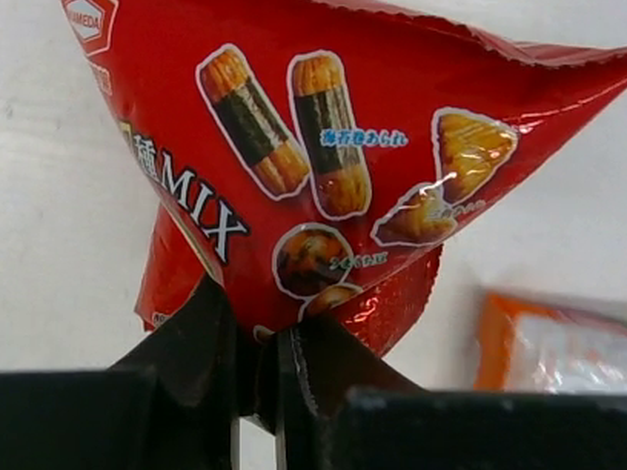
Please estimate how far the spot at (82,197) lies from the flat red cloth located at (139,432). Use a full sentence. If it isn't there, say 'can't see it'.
can't see it

